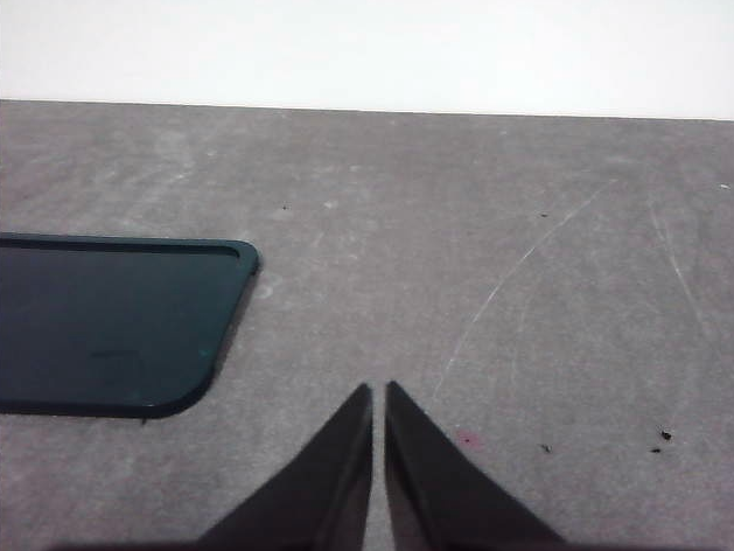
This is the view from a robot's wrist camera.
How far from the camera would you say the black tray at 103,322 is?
31.9 centimeters
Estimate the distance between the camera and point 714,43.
61.6 centimeters
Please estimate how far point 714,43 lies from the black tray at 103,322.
71.1 centimeters
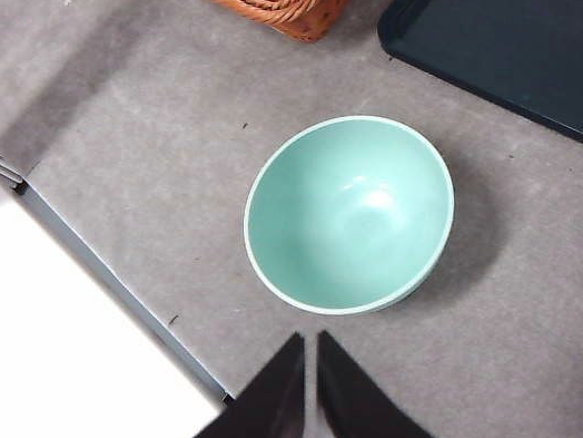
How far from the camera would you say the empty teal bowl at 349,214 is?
33.4 centimeters
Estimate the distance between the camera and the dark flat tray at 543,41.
33.1 centimeters
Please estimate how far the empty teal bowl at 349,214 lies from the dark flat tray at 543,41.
17.1 centimeters
